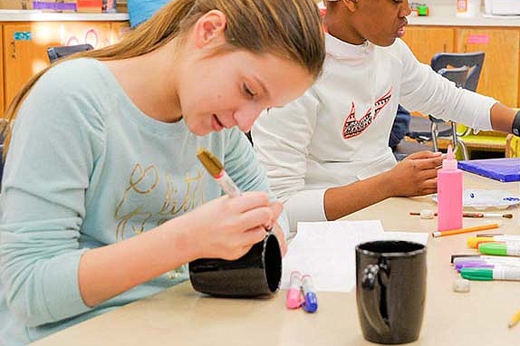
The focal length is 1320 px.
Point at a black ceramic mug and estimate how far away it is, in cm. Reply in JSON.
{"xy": [390, 290], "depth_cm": 152.3}
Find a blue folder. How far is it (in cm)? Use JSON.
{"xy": [502, 168], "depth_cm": 245.8}
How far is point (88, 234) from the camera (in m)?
1.756
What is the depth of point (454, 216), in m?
1.988
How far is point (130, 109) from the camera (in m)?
1.753
